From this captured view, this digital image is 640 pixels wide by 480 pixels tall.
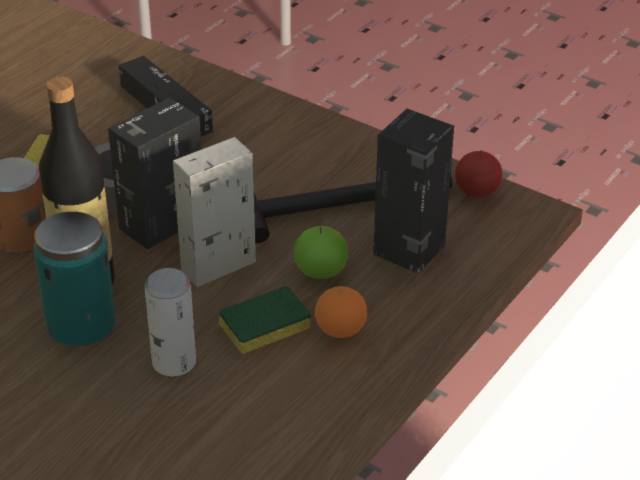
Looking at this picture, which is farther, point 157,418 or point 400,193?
point 400,193

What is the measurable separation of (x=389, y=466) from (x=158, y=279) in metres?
1.19

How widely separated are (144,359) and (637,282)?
2.241 ft

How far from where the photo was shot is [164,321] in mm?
1650

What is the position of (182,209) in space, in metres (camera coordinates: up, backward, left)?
(0.038, -1.783, 0.173)

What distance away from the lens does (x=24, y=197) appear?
72.16 inches

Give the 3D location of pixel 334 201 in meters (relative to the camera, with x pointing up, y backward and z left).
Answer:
(0.053, -1.954, -0.020)

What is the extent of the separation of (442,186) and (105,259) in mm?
441

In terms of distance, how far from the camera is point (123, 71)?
2171mm

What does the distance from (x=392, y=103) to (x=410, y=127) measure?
1925mm

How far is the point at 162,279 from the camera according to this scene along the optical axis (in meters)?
1.65

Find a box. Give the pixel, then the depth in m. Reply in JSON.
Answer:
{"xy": [151, 168], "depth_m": 1.826}

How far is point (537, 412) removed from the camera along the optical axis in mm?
1167

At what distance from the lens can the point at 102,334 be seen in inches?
68.91

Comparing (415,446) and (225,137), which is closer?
(225,137)

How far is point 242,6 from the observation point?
160.20 inches

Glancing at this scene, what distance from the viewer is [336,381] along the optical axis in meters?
1.71

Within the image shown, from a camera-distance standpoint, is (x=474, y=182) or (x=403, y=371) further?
(x=474, y=182)
